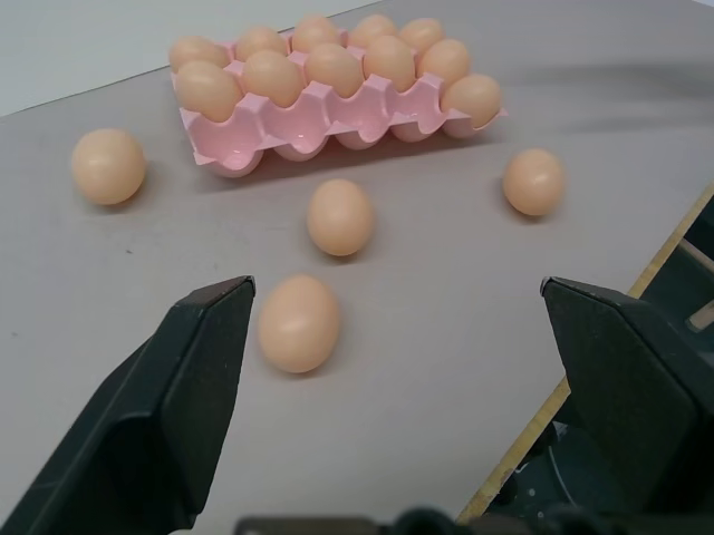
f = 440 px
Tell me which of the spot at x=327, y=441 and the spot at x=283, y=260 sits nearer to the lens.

The spot at x=327, y=441.

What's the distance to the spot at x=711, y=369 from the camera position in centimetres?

6.4 centimeters.

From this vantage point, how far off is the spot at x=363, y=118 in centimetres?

31.2 centimeters.

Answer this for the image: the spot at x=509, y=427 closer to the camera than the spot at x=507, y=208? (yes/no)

Yes.

